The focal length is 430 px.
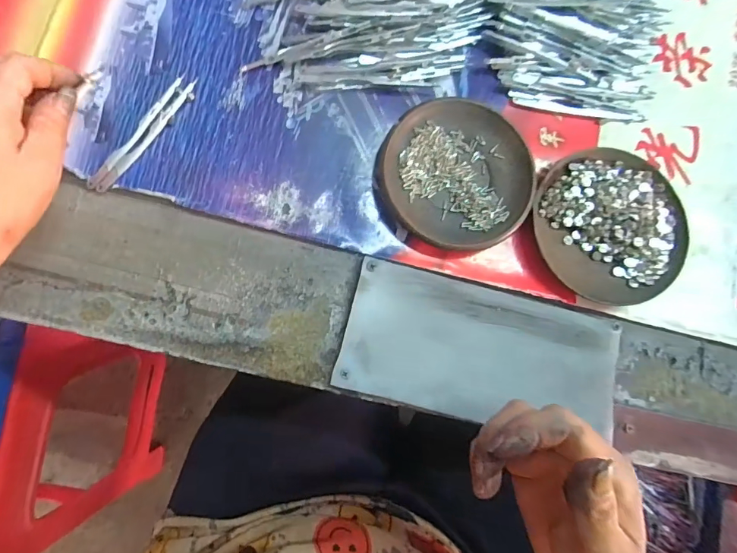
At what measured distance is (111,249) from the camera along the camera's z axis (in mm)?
294

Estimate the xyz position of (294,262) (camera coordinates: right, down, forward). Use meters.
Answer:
(-0.056, -0.011, 0.312)

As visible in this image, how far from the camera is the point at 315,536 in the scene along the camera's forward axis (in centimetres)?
34.5

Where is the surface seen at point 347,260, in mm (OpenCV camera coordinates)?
(-17, -13, 318)

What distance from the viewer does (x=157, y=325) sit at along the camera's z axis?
0.293 meters

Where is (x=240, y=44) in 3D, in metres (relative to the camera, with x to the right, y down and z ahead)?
(-0.101, -0.183, 0.317)

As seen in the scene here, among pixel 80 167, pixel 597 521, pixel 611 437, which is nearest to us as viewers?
pixel 597 521

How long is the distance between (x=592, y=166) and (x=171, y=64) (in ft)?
1.086

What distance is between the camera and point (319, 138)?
321 millimetres

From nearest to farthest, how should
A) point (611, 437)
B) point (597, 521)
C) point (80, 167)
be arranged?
point (597, 521) → point (80, 167) → point (611, 437)

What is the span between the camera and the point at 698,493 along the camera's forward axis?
3.406 ft

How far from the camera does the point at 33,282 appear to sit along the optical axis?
0.281m

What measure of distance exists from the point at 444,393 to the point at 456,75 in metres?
0.247

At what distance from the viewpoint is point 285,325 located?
30.8 centimetres

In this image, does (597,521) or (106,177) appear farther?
(106,177)

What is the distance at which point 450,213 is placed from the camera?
0.326 metres

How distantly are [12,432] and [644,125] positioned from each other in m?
0.679

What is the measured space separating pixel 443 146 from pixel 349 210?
87mm

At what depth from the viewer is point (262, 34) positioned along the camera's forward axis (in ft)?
1.051

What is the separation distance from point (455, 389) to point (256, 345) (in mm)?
145

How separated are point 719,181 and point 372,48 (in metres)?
0.308

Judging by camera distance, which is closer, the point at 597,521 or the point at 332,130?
the point at 597,521

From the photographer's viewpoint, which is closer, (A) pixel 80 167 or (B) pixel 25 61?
(B) pixel 25 61
